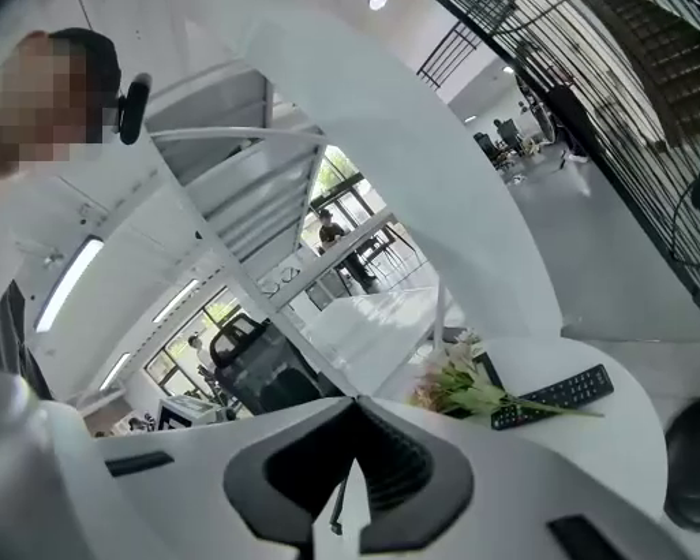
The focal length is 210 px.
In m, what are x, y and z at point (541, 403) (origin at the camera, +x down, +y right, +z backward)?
(0.160, 0.253, -0.180)

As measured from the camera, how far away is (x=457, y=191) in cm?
43.5

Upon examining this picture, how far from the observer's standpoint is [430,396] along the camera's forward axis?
28.4 centimetres

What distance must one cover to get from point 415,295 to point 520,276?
548 millimetres

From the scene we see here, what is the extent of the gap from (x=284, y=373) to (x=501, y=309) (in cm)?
105.5

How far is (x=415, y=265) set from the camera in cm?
314.0

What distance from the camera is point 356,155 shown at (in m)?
0.541

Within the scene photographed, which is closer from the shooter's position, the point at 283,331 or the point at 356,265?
the point at 283,331

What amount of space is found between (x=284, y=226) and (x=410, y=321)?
3.633ft

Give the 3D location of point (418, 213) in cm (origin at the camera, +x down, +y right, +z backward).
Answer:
(-18.1, 18.2, -52.9)

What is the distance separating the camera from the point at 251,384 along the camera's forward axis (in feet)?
3.317

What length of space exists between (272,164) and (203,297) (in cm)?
456.9

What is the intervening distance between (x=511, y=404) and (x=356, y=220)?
5.047 metres

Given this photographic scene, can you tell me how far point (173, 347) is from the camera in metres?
3.955

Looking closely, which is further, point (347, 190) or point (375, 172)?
point (347, 190)

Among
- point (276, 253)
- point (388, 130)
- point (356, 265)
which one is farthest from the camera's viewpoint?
point (356, 265)

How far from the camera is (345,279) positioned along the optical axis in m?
3.960

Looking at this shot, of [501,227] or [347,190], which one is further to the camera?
[347,190]

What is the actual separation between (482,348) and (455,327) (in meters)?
0.816

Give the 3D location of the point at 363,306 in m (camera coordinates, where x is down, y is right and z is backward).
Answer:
(0.190, 0.097, -1.455)

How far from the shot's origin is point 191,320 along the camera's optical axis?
13.630 feet

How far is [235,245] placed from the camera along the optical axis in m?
1.092

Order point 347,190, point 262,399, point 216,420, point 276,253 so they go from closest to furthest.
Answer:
1. point 216,420
2. point 262,399
3. point 276,253
4. point 347,190
